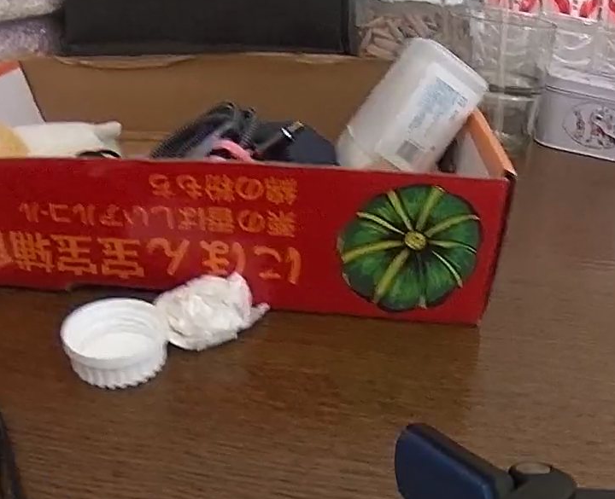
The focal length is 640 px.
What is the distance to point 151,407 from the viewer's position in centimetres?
22.3

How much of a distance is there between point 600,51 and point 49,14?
0.54m

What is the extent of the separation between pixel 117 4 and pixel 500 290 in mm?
424

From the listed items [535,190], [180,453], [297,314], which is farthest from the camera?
[535,190]

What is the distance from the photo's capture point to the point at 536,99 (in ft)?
1.59

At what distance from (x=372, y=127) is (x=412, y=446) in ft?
0.75

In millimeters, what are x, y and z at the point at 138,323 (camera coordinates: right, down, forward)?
(-66, 29, 242)

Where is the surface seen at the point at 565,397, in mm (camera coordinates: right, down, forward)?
(106, 57, 238)

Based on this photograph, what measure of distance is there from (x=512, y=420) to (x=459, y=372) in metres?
0.03

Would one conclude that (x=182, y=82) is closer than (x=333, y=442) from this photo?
No

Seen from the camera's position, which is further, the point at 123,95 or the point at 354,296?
the point at 123,95

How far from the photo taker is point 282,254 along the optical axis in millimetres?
266

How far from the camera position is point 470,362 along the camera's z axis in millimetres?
257

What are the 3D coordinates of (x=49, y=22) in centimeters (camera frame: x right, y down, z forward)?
(-24.8, -23.1, 56.7)

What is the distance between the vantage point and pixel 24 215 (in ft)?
0.86

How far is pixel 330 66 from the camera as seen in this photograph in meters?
0.45

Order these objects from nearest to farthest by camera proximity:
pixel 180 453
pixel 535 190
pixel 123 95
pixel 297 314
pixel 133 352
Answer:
pixel 180 453, pixel 133 352, pixel 297 314, pixel 535 190, pixel 123 95

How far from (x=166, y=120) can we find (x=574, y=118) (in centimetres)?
33.9

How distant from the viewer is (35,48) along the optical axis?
0.57 meters

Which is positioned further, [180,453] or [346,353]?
[346,353]

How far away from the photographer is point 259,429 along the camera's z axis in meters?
0.22

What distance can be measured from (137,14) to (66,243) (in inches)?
13.48

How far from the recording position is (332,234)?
25.9 centimetres
